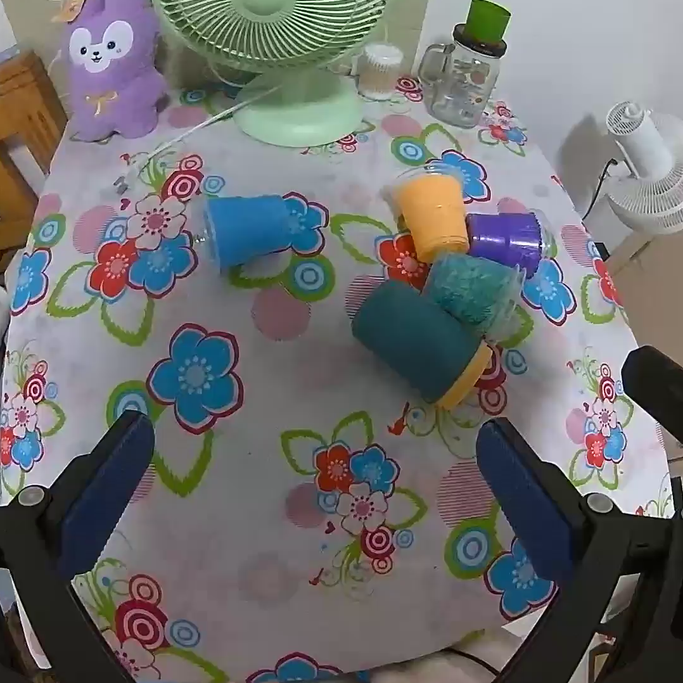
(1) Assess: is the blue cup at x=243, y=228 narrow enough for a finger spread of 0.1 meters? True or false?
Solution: true
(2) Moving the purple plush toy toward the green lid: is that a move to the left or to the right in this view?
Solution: right
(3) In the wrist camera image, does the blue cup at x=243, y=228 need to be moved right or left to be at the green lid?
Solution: right
